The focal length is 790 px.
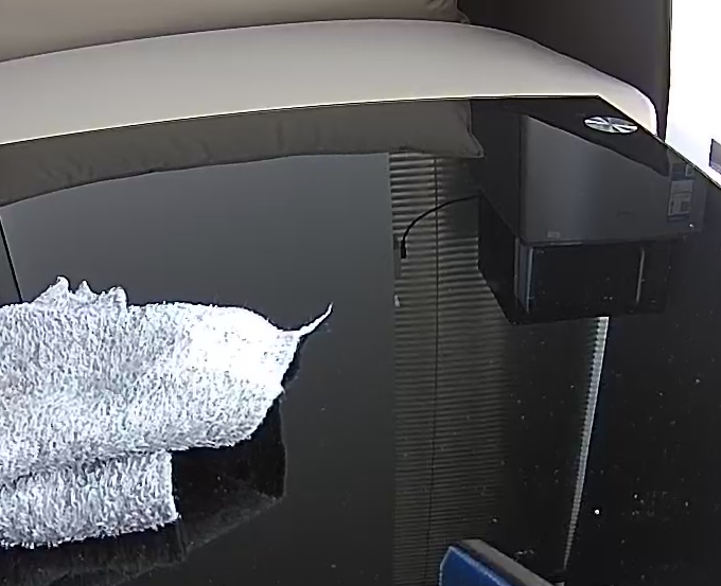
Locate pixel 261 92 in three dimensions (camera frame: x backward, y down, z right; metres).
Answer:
(-0.878, -0.230, -0.107)

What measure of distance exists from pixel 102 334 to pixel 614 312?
0.218 m

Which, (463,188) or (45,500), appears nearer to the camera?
(45,500)

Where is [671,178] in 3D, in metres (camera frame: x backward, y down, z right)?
(-0.485, -0.076, 0.205)

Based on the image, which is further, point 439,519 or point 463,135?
point 463,135

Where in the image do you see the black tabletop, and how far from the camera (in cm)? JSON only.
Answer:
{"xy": [567, 460], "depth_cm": 25.8}

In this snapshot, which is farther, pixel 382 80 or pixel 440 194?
pixel 382 80

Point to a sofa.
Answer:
(200, 55)

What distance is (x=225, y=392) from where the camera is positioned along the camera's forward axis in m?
0.245

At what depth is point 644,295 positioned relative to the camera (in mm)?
355

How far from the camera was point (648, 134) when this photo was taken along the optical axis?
0.565m

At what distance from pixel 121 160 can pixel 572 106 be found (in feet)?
1.198

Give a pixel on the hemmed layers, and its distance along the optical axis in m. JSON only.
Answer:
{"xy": [81, 512], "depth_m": 0.217}

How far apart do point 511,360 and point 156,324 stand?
0.138 m

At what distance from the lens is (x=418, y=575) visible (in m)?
0.215

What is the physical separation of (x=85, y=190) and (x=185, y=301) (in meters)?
0.183

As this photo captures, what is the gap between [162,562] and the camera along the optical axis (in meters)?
0.216

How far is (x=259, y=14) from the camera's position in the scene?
1.355 metres

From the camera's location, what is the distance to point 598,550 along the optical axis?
22.3 centimetres

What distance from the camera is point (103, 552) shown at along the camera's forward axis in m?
0.219
